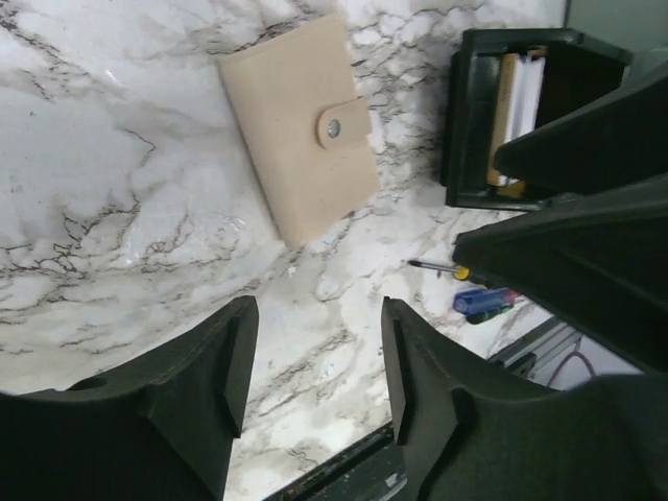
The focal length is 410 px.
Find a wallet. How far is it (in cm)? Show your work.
Position in the image: (303, 117)
Edge pixels: (277, 37), (344, 215)
Size in the image = sqrt((344 - 277)**2 + (215 - 37)**2) = 190 px
Actual size ~ 10.2 cm
Distance = focal length * actual size / size in the image = 410 * 10.2 / 190 = 22.0 cm
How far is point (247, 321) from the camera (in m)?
0.14
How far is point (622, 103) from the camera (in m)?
0.17
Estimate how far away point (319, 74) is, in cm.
21.7
